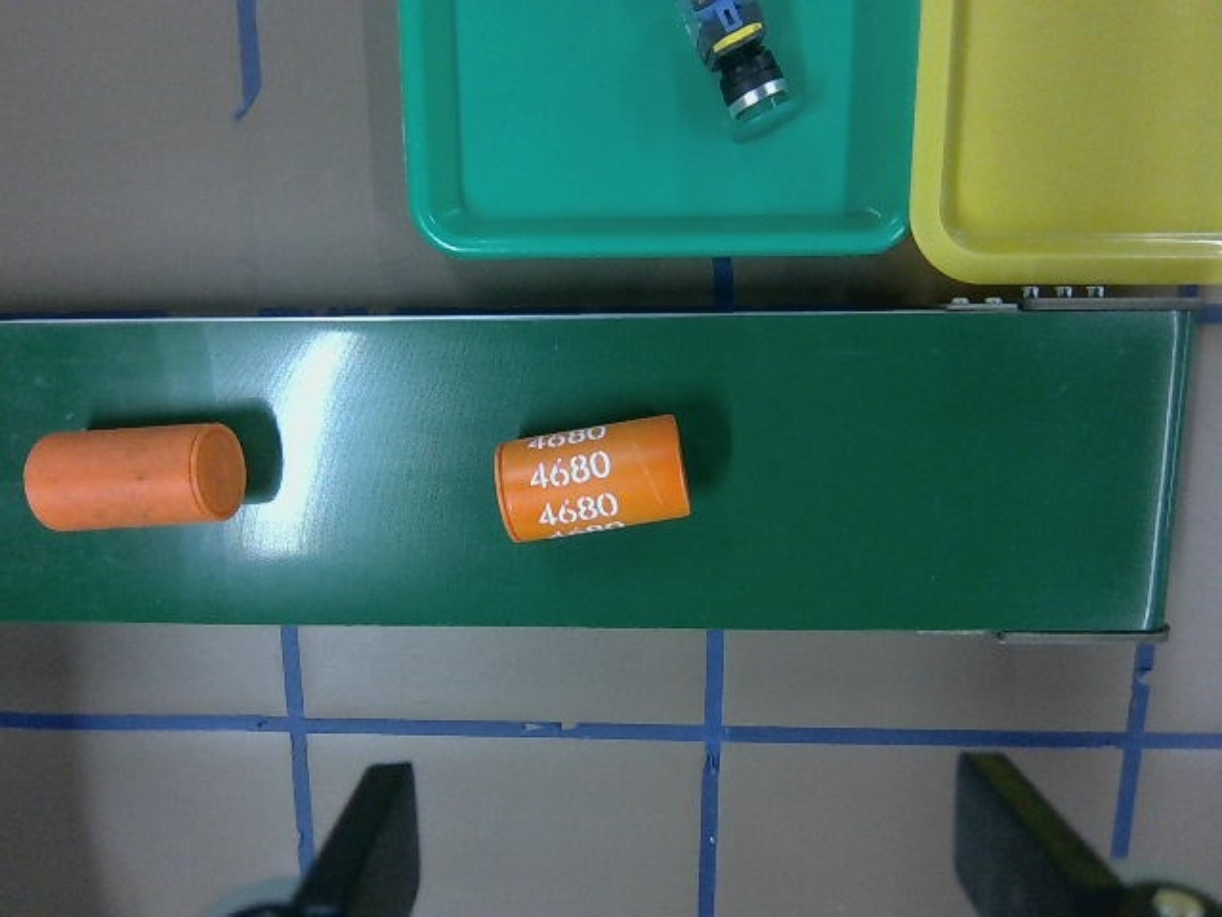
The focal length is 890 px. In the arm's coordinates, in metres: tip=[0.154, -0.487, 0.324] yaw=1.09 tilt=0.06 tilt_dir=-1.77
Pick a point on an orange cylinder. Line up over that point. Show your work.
Orange cylinder: pixel (613, 476)
Going straight down, the gripper lands at: (671, 523)
Offset right in the image ≈ -0.024 m
Offset up in the image ≈ 0.022 m
Image right, in the arm's axes = (cos(yaw), sin(yaw)) = (cos(1.09), sin(1.09)) = (0.462, 0.887)
Image up, in the arm's axes = (-sin(yaw), cos(yaw)) = (-0.887, 0.462)
Move = offset right · image right + offset up · image up = -0.024 · (0.462, 0.887) + 0.022 · (-0.887, 0.462) = (-0.031, -0.011) m
Target = tip + move = (0.154, -0.487) + (-0.031, -0.011) = (0.123, -0.498) m
Distance to move = √((-0.031)² + (-0.011)²) = 0.033 m
Lined up before moving (within 0.02 m)? 0.033 ≥ 0.02, so no
